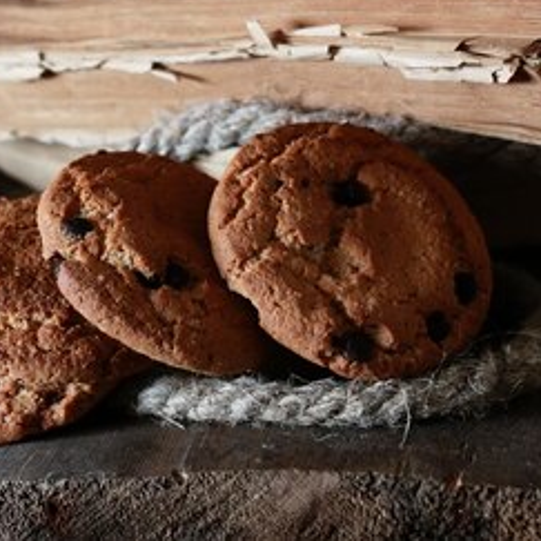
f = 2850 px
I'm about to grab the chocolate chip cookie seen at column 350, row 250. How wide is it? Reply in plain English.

Roughly 2.7 inches.

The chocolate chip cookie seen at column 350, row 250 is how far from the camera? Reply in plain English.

26.0 inches from the camera.

